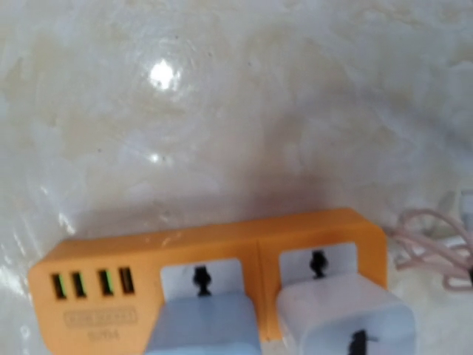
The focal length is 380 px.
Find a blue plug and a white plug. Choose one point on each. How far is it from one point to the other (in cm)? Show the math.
Blue plug: at (203, 325), depth ≈ 13.0 cm
White plug: at (344, 318), depth ≈ 11.9 cm
Gap in the image plane ≈ 4.8 cm
Depth gap = 13.0 - 11.9 = 1.1 cm
Total distance = √(gap in the image plane² + depth gap²) = √(4.8² + 1.1²) = 4.9 cm
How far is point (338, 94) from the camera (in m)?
0.177
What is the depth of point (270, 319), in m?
0.157
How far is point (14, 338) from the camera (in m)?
0.186
